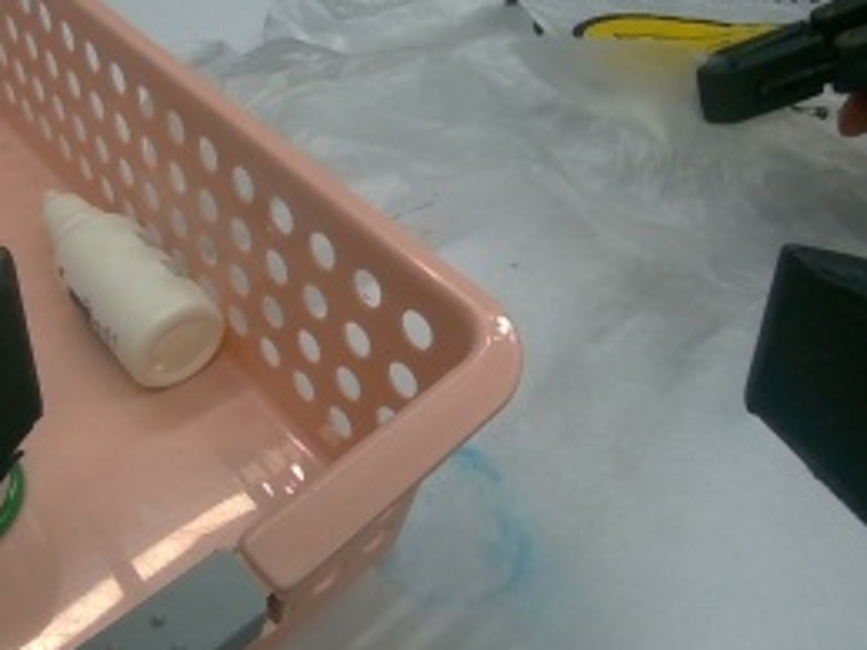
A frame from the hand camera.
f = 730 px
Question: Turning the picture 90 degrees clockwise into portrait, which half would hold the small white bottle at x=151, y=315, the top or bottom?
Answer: top

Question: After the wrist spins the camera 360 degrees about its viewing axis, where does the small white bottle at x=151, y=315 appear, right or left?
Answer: left

